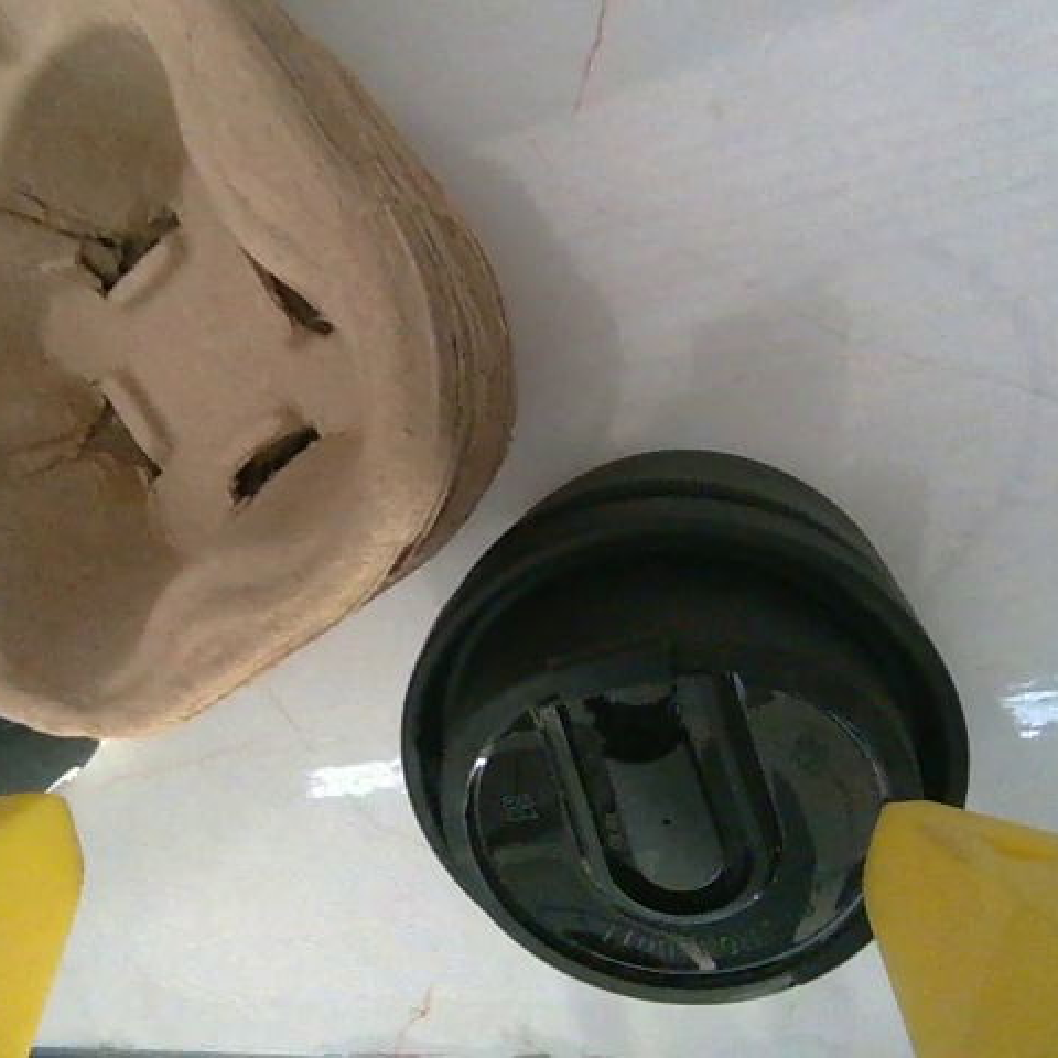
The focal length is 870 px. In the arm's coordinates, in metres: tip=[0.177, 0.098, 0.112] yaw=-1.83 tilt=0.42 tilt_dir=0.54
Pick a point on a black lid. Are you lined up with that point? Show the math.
Black lid: at (686, 728)
Where the gripper would land: (542, 725)
Offset right in the picture ≈ 0.021 m
Offset up in the picture ≈ 0.000 m
Picture right, in the arm's axes = (cos(yaw), sin(yaw)) = (cos(-1.83), sin(-1.83)) = (-0.256, -0.967)
Picture up, in the arm's axes = (-sin(yaw), cos(yaw)) = (0.967, -0.256)
Move = offset right × picture right + offset up × picture up = 0.021 × (-0.256, -0.967) + 0.000 × (0.967, -0.256) = (-0.005, -0.020) m
Target = tip + move = (0.177, 0.098) + (-0.005, -0.020) = (0.172, 0.078) m
Length of the move = √((-0.005)² + (-0.020)²) = 0.021 m
Lined up (within 0.02 m)? 0.021 ≥ 0.02, so no
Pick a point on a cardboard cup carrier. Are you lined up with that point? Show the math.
Cardboard cup carrier: at (91, 375)
Where the gripper would land: (542, 725)
Offset right in the picture ≈ -0.097 m
Offset up in the picture ≈ 0.049 m
Picture right, in the arm's axes = (cos(yaw), sin(yaw)) = (cos(-1.83), sin(-1.83)) = (-0.256, -0.967)
Picture up, in the arm's axes = (-sin(yaw), cos(yaw)) = (0.967, -0.256)
Move = offset right × picture right + offset up × picture up = -0.097 × (-0.256, -0.967) + 0.049 × (0.967, -0.256) = (0.072, 0.081) m
Target = tip + move = (0.177, 0.098) + (0.072, 0.081) = (0.249, 0.179) m
Length of the move = √(0.072² + 0.081²) = 0.108 m
Lined up (within 0.02 m)? 0.108 ≥ 0.02, so no
